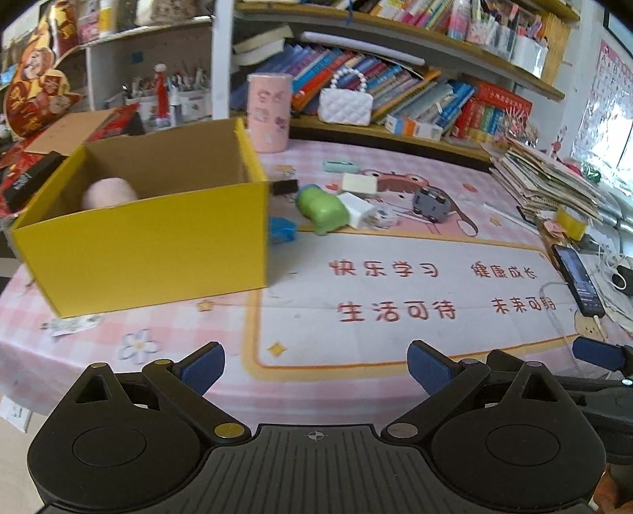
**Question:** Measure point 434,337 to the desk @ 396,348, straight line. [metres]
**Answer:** Approx. 0.05m

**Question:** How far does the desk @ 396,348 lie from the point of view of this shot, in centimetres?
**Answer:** Approx. 27cm

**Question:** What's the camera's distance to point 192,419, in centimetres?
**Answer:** Approx. 6cm

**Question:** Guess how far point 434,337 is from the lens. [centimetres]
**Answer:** Approx. 28cm

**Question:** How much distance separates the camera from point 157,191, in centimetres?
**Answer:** Approx. 39cm

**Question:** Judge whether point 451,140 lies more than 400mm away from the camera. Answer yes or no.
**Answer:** Yes

